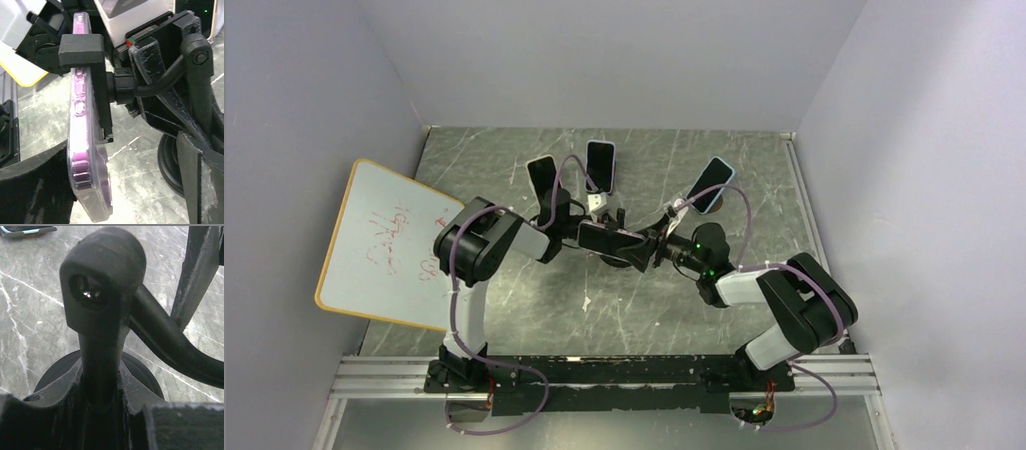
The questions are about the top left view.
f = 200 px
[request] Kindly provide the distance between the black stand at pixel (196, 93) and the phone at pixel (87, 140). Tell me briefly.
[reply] Around 9.8 centimeters, point to point.
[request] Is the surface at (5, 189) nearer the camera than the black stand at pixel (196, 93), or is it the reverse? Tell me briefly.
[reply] Going with the surface at (5, 189).
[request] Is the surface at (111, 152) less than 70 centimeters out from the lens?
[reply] yes
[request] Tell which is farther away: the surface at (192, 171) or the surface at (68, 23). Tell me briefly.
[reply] The surface at (68, 23) lies farther out.
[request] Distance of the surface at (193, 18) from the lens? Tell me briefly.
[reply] The surface at (193, 18) sits about 15.5 centimeters away.
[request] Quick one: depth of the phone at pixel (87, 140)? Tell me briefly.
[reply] That's 8.7 centimeters.
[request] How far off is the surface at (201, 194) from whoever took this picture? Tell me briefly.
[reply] It's roughly 9.0 centimeters from the lens.
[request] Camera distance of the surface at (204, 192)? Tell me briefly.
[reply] Its depth is about 8.7 centimeters.
